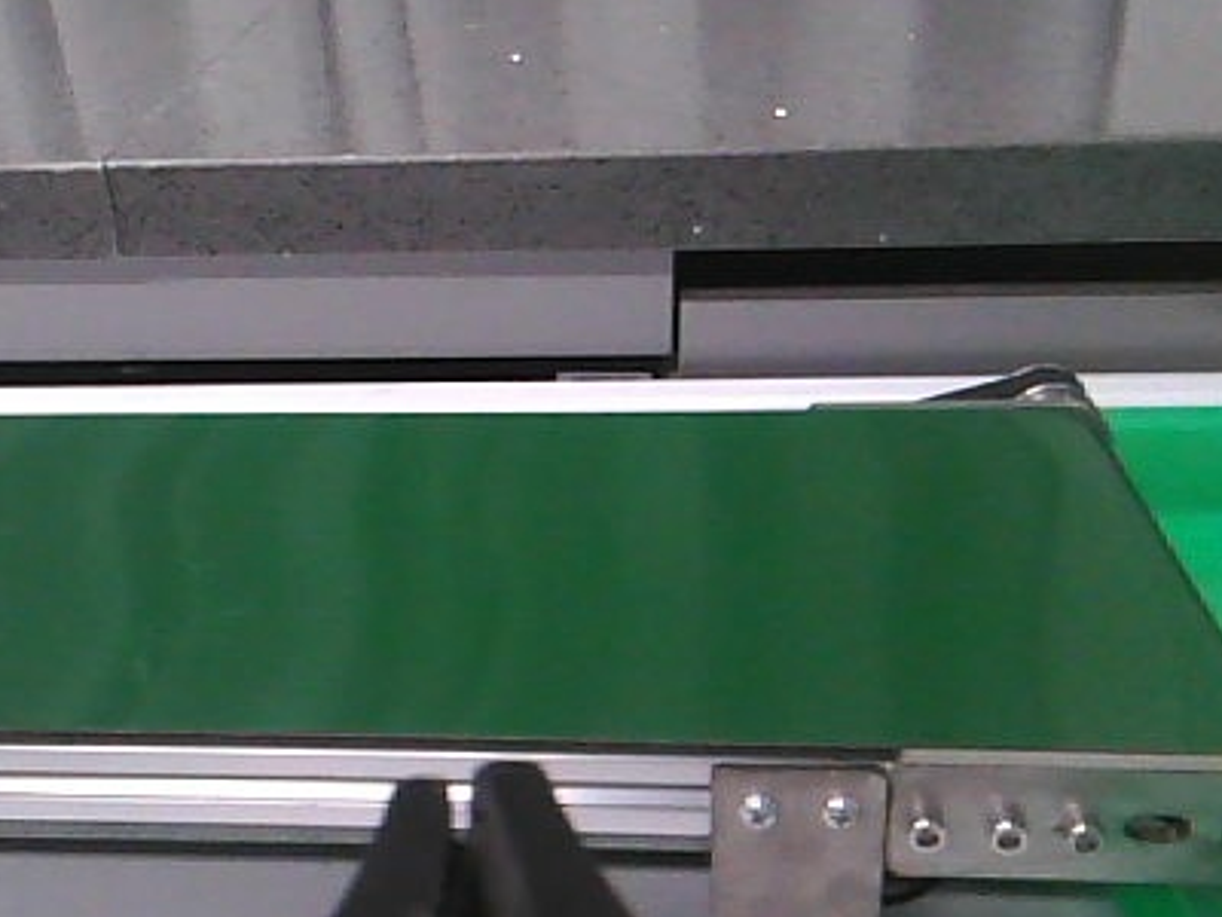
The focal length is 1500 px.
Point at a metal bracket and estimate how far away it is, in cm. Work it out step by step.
Position in the image: (792, 823)
Edge pixels: (716, 895), (881, 895)
Span in the image = 881 − 716 = 165 px
True span ≈ 3.2 cm
Depth = focal length × true span ÷ span in the image = 1500 × 3.2 ÷ 165 = 29.1 cm
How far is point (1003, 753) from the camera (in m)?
0.285
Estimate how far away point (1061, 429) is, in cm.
40.1
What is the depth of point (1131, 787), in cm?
28.0
